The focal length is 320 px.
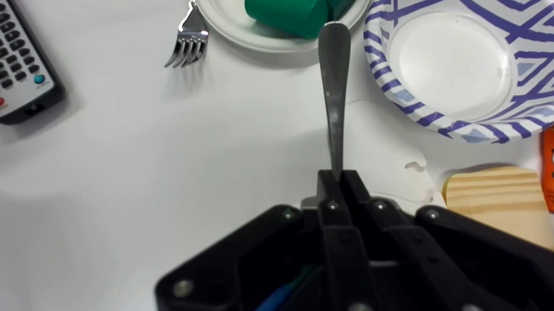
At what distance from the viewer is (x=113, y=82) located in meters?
0.255

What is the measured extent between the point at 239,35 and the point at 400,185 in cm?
16.8

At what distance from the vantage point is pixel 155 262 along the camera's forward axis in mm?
218

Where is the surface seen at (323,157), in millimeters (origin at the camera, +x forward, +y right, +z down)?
(238, 33, 1)

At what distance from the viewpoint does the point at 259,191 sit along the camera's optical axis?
0.757 feet

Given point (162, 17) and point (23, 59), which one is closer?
point (23, 59)

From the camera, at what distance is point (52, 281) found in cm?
21.4

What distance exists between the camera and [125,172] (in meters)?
0.235

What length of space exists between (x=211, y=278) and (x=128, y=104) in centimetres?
20.5

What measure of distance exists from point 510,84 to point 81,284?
34.8 cm

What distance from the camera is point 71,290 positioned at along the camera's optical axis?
0.698 ft

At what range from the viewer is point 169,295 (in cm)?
8.0

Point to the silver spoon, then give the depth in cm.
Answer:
(335, 74), 17.0 cm

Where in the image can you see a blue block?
(272, 301)

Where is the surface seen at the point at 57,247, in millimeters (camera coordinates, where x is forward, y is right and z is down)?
(221, -154, 63)

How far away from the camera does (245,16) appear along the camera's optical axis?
26.9 centimetres

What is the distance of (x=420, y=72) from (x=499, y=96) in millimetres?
64

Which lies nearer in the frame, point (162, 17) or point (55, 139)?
point (55, 139)

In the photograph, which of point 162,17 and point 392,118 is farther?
point 162,17
